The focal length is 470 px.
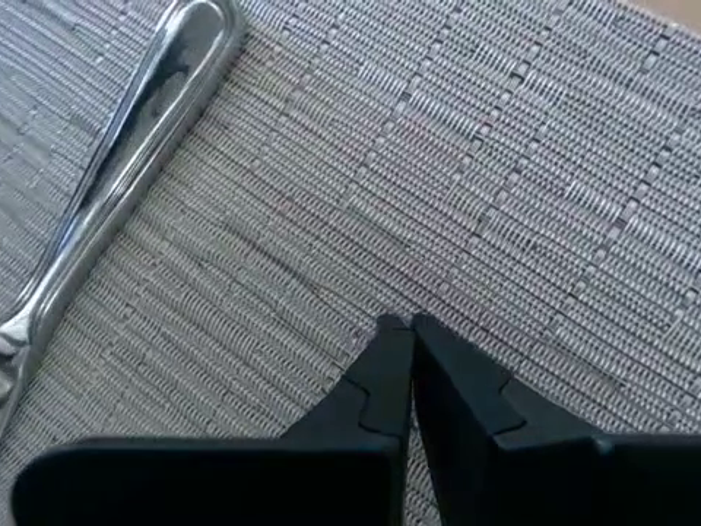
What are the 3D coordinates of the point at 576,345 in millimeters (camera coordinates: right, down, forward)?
(49, 18, 99)

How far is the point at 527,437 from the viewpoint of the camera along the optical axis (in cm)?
5.6

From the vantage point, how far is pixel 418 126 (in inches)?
4.25

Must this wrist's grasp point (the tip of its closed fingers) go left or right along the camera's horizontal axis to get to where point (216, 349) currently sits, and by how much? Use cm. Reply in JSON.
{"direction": "left", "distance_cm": 5.0}

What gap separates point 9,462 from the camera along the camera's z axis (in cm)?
13.3

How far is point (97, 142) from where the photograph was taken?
4.98 inches

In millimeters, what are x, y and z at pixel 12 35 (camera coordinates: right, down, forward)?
(-92, -62, 134)

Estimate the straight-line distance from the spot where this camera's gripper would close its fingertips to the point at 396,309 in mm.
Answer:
11

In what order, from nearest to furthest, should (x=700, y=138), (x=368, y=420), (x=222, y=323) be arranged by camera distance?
(x=368, y=420), (x=700, y=138), (x=222, y=323)

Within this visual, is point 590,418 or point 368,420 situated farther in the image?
point 590,418

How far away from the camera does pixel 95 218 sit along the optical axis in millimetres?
126

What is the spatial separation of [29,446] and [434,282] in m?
0.117

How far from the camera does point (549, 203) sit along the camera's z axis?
101mm

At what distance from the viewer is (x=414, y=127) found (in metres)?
0.108

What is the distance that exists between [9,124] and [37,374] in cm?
6.8

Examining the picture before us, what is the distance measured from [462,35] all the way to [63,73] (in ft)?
0.342

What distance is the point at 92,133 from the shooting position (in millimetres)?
127

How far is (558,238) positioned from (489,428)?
5.6cm

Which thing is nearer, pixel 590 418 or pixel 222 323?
pixel 590 418

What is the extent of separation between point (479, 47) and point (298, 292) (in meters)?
0.070

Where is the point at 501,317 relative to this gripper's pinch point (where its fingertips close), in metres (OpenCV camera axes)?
(0.016, -0.007, -0.006)

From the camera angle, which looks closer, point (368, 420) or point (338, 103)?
point (368, 420)

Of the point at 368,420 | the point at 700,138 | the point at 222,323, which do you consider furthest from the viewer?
the point at 222,323

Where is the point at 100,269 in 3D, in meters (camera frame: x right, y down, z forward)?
(-0.065, 0.002, 0.128)

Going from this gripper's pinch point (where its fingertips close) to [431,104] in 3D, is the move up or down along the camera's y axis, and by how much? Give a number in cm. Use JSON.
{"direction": "up", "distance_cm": 5.5}

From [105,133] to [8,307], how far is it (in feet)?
0.179

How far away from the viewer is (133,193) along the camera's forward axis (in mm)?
123
